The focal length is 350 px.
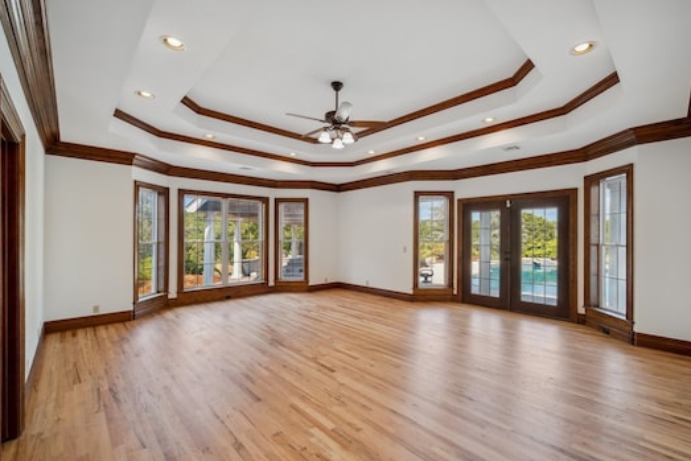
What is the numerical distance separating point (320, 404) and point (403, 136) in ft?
13.2

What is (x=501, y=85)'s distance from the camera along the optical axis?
157 inches

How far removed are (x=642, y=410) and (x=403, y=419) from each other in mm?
1900

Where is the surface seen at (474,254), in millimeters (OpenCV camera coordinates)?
(2536, 462, 6534)

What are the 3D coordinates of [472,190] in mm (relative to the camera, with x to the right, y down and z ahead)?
(2488, -771, 6580)

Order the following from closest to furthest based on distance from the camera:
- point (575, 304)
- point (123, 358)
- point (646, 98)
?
point (646, 98) → point (123, 358) → point (575, 304)

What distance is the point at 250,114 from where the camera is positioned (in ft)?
17.3

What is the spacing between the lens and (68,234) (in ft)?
16.8

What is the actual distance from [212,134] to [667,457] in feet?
19.6

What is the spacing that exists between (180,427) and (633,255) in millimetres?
5139

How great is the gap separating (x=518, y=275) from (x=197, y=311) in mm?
5703

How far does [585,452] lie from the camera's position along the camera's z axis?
2.03m

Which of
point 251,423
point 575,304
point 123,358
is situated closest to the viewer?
point 251,423

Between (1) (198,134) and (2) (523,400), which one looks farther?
(1) (198,134)

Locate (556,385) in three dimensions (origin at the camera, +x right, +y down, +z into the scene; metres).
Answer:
(1.94, 1.42, 2.98)

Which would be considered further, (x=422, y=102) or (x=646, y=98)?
(x=422, y=102)

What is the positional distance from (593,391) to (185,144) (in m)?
6.19

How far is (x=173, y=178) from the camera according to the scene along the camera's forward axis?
6.76 metres

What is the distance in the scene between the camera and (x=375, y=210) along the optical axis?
7867mm

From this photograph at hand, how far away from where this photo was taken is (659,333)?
3.78 metres

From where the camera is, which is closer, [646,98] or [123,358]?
[646,98]

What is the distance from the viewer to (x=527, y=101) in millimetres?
3835

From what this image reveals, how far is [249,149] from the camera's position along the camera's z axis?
6.44m
